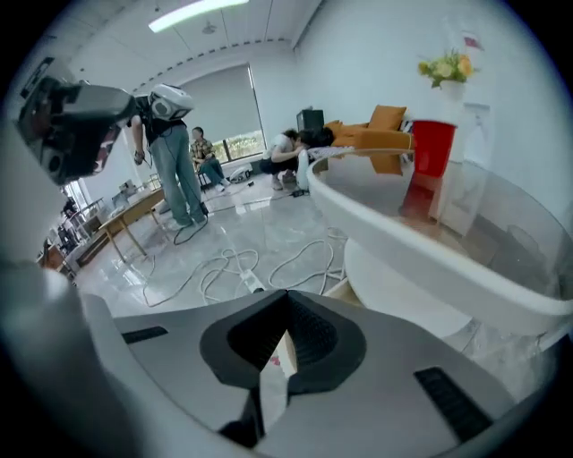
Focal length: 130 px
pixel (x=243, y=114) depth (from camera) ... 238 centimetres
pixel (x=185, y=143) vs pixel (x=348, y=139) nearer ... pixel (x=185, y=143)
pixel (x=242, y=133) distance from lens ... 259 centimetres
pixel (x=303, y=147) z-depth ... 130 centimetres
